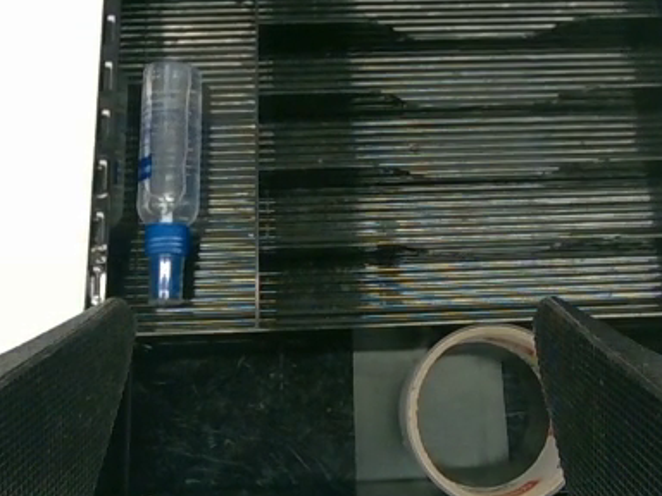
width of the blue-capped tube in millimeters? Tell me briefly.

Approximately 32 millimeters.

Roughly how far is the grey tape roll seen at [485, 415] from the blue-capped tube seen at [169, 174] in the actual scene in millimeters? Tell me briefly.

I'd say 207 millimeters.

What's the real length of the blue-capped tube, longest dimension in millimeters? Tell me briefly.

128 millimeters.

